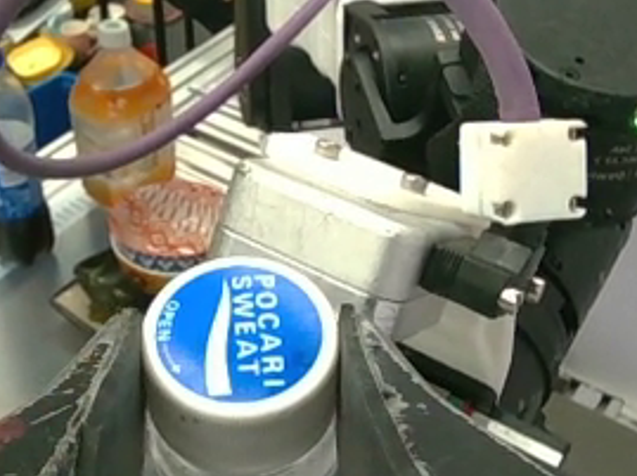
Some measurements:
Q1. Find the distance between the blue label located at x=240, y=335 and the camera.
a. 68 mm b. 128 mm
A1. b. 128 mm

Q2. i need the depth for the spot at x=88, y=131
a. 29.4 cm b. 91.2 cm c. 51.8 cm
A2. b. 91.2 cm

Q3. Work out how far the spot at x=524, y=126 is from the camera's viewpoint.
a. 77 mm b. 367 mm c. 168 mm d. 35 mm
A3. c. 168 mm

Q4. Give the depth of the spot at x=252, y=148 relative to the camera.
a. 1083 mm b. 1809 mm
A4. a. 1083 mm

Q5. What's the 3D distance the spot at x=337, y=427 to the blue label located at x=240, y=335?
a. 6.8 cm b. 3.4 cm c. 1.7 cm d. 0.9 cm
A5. b. 3.4 cm

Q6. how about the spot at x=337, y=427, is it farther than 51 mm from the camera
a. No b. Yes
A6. b. Yes

